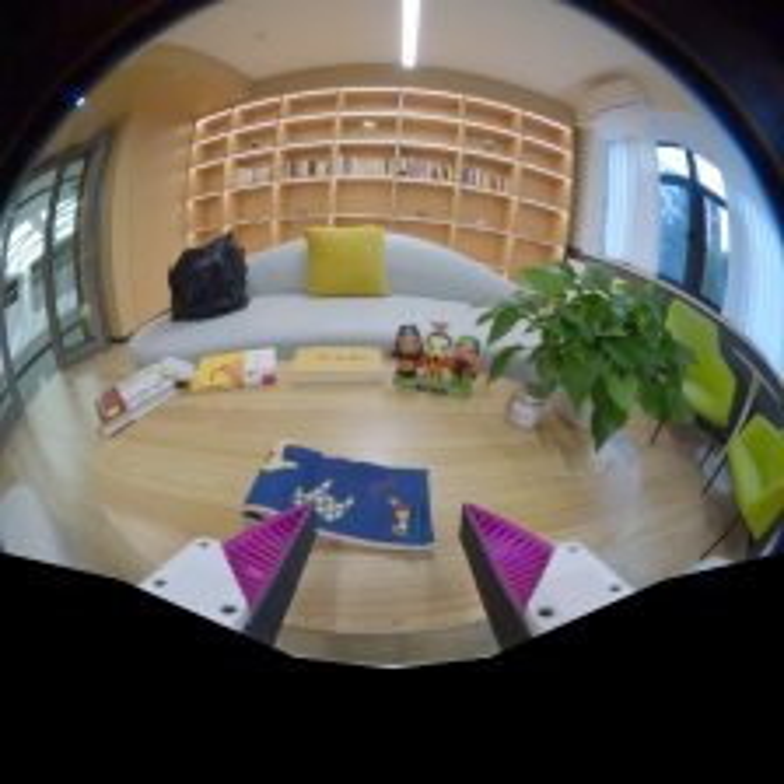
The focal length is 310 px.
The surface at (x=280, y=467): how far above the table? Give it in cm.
It's 3.5cm up.
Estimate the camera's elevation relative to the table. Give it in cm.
The camera is at 34.5cm.
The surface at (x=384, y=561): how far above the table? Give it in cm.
Its height is 0.0cm.
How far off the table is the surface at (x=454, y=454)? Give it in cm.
Its height is 0.0cm.
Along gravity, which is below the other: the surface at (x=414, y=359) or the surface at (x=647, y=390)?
It's the surface at (x=414, y=359).
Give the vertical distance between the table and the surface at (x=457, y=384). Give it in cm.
It's 1.5cm up.
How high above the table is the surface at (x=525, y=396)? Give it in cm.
Its height is 6.3cm.
